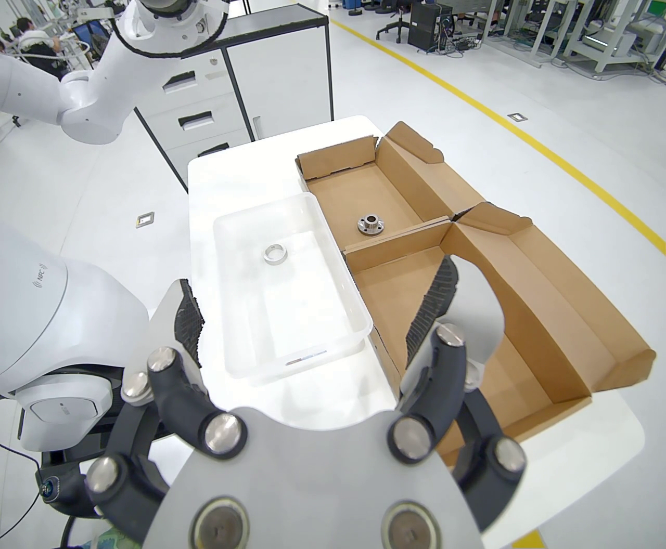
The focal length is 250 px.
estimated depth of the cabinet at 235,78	35.2 in
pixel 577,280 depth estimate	18.1 in
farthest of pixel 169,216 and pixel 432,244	pixel 169,216
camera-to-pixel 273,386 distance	15.2 in
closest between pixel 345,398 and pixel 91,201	pixel 345,398
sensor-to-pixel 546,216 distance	53.4 in
